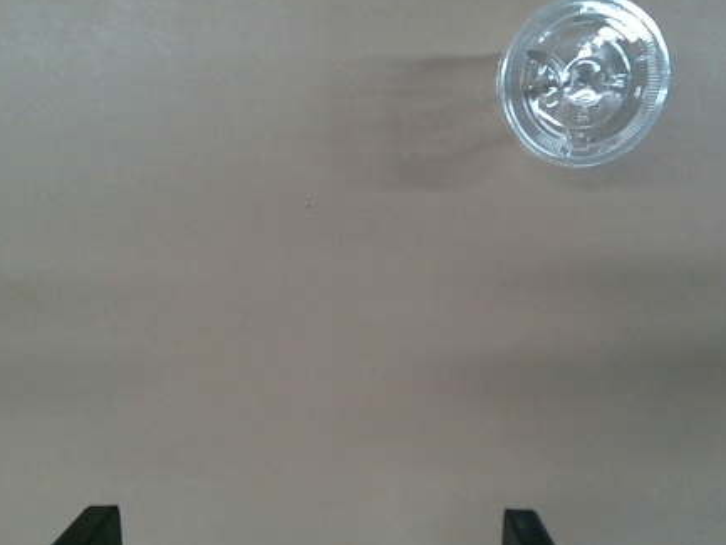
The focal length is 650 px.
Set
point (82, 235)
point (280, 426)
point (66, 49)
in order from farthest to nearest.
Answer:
point (280, 426), point (82, 235), point (66, 49)

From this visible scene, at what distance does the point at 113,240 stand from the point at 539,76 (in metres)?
0.370

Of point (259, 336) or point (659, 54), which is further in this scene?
point (259, 336)

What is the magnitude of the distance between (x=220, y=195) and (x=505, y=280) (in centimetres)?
25.1

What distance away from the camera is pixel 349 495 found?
0.607 meters

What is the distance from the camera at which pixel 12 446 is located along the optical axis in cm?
60.2

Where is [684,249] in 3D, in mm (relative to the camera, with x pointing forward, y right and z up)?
(546, 272, 20)

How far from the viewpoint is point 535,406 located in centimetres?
58.3

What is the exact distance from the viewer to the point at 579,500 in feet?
1.984

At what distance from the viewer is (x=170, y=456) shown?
602 millimetres

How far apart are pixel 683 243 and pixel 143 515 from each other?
21.72 inches

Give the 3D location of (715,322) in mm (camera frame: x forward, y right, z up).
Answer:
(561, 307, -44)

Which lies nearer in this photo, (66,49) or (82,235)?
(66,49)

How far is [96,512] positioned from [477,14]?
18.37 inches

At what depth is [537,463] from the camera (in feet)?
1.956

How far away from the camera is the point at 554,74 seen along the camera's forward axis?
0.381 m

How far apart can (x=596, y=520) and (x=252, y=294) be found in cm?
38.8

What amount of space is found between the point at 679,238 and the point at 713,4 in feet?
0.602

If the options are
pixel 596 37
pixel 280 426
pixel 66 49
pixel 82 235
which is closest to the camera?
pixel 596 37

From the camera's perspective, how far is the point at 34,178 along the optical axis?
1.777 feet

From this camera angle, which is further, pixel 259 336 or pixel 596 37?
pixel 259 336

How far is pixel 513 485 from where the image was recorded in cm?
60.2

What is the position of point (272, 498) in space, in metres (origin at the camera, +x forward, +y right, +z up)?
(0.610, -0.086, -0.215)
